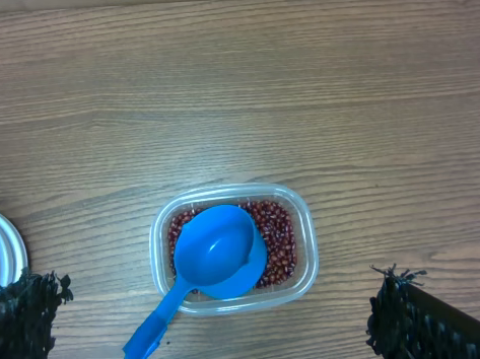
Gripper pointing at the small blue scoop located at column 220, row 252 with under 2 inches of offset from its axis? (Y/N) N
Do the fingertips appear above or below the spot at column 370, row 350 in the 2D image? above
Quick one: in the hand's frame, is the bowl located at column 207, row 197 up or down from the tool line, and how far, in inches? down by 3.3 inches
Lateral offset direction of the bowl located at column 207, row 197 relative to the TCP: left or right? left
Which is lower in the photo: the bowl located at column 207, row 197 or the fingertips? the fingertips
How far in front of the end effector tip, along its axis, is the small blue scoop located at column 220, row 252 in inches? 6.1 inches
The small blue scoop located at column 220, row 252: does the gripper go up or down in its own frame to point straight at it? down
